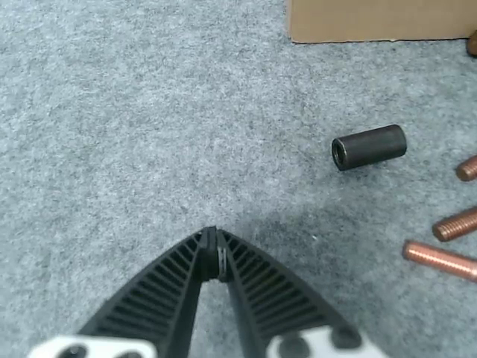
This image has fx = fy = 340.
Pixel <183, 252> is 6cm above the table.
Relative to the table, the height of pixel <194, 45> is 0cm.
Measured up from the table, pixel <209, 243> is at 6cm.
